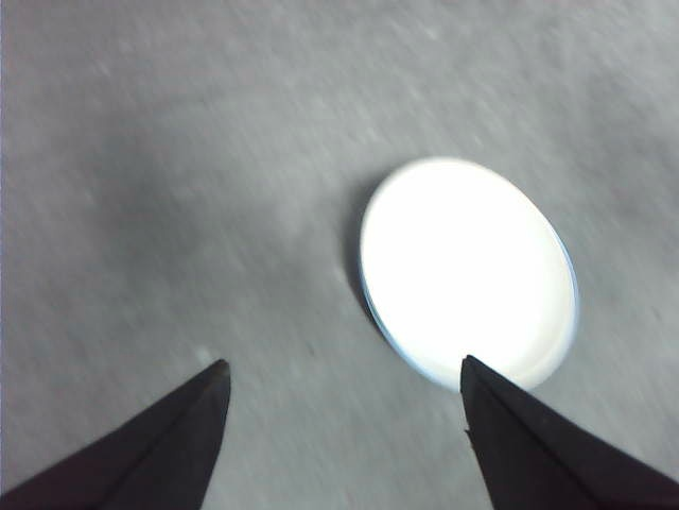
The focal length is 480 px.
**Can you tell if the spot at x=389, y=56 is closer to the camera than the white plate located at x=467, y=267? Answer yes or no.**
No.

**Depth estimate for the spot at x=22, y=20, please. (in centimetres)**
41.6 cm.

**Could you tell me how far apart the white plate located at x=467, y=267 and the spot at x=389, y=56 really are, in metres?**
0.238 m.

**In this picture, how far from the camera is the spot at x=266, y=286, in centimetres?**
38.7 cm.

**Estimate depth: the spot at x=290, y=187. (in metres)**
0.425 m.

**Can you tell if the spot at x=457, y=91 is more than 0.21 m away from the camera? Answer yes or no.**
Yes.

